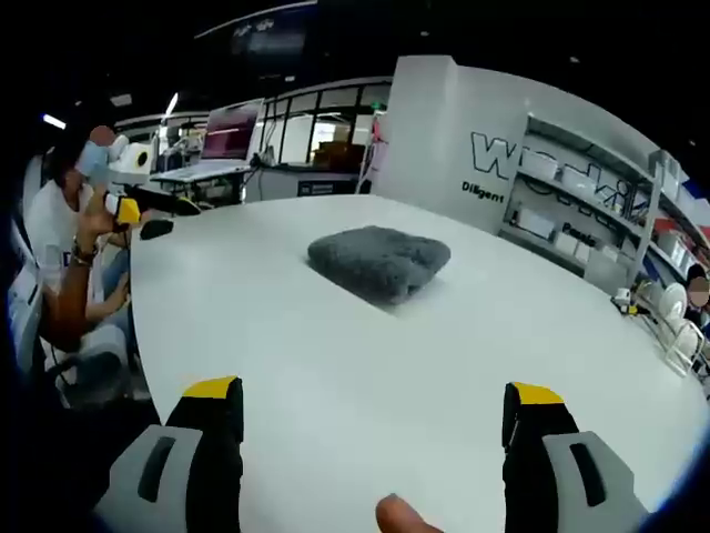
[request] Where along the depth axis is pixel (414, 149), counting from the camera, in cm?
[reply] 261.3cm
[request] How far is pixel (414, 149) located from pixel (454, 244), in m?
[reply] 2.469m
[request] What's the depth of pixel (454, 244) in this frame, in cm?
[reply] 68.5cm
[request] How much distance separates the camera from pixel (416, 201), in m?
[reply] 2.845m
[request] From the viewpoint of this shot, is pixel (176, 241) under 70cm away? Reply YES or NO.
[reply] YES
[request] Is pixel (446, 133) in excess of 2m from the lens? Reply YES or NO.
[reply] YES
